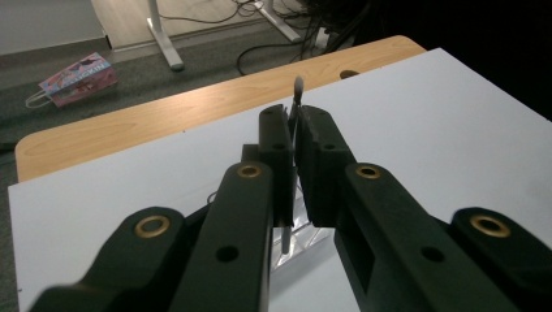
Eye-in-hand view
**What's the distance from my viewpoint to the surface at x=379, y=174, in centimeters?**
It's 8 cm away.

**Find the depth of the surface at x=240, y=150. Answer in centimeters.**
Around 39 cm.

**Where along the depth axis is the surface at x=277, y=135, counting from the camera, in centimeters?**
About 10 cm.

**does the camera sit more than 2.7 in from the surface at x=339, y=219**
yes

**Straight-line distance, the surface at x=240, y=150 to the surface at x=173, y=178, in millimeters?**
Roughly 94 mm.

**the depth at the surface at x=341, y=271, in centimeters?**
The camera is 31 cm from the surface at x=341, y=271.

